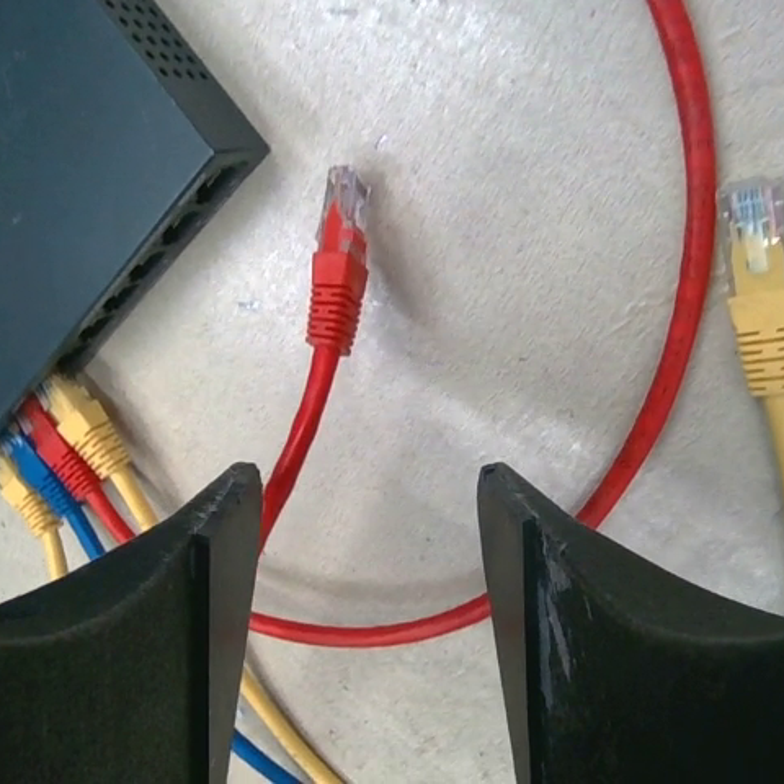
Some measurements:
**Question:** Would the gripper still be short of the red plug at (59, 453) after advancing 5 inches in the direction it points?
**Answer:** no

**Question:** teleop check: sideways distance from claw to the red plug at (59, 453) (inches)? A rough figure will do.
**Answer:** left by 4 inches

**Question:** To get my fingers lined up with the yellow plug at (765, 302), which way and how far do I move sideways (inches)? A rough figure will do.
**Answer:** right by 3 inches

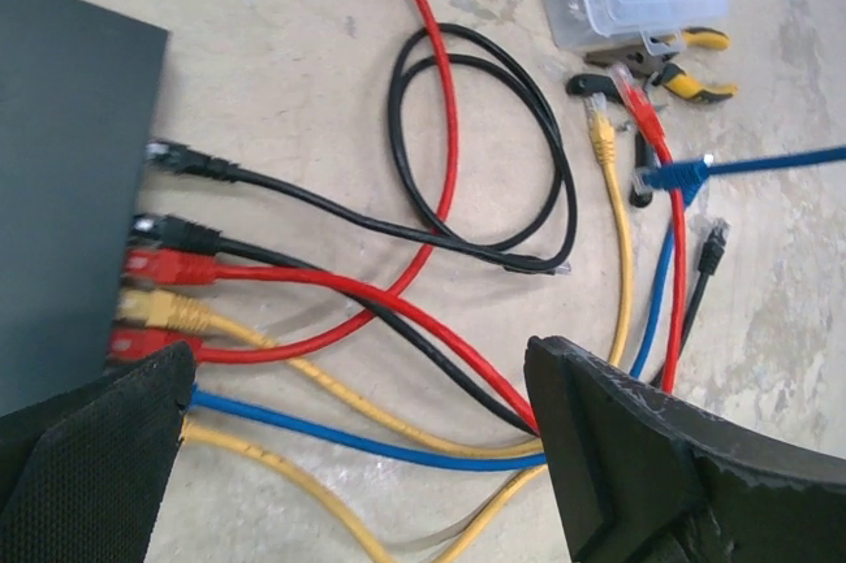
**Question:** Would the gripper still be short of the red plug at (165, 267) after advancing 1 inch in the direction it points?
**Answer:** yes

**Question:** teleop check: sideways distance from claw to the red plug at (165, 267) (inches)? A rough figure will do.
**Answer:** left by 3 inches

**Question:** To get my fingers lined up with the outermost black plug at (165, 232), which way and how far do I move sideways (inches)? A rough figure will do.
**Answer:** left by 3 inches

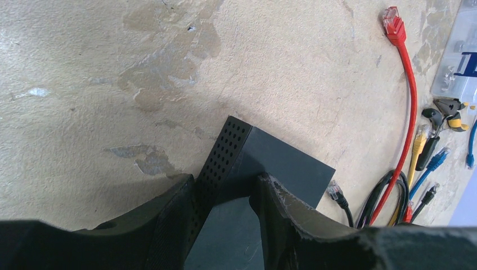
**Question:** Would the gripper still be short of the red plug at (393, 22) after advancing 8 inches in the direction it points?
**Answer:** no

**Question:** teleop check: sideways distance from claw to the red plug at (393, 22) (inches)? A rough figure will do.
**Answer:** right by 6 inches

